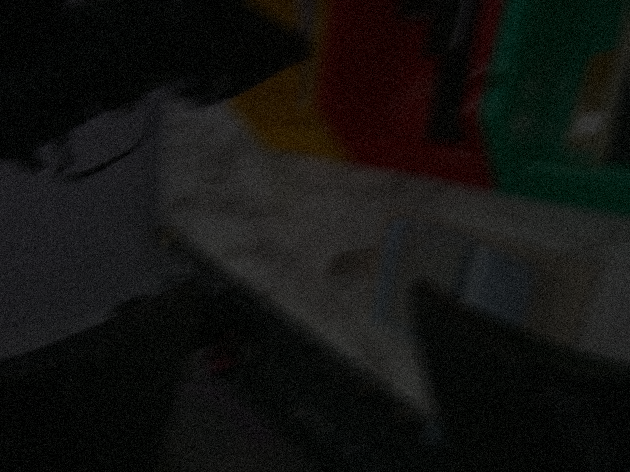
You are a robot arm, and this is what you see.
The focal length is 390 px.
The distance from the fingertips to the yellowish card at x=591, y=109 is 0.201 meters.
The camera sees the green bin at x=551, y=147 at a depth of 0.236 meters.
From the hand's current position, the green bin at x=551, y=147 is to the right.
